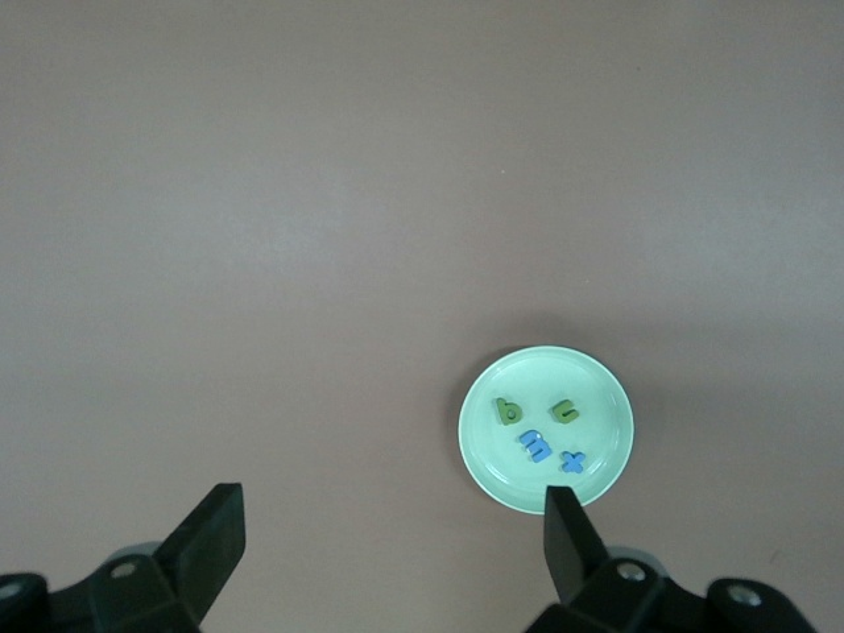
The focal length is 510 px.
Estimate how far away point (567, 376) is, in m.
0.602
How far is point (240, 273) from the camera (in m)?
0.611
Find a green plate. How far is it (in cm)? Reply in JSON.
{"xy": [517, 427], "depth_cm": 61.1}
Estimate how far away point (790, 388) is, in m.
0.600
